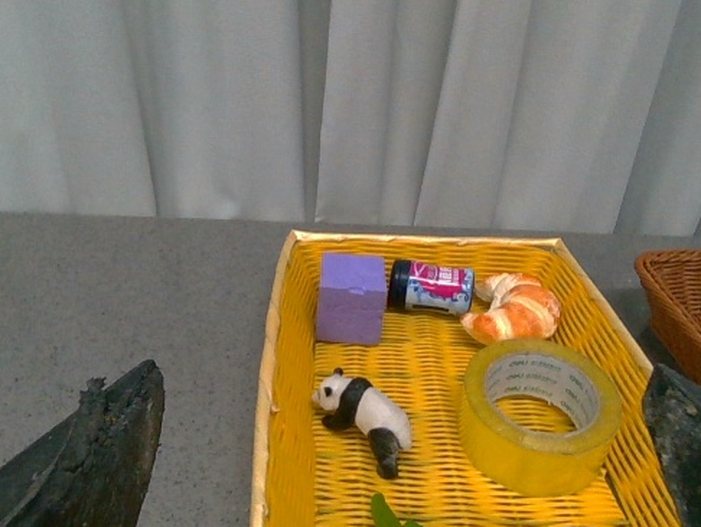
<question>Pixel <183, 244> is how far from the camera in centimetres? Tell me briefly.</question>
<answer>About 66 cm from the camera.</answer>
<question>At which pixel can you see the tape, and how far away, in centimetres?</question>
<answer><540, 454>, 37 cm</answer>
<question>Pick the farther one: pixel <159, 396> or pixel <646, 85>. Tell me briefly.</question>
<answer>That would be pixel <646, 85>.</answer>
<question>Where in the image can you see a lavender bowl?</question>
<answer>I can't see the lavender bowl here.</answer>
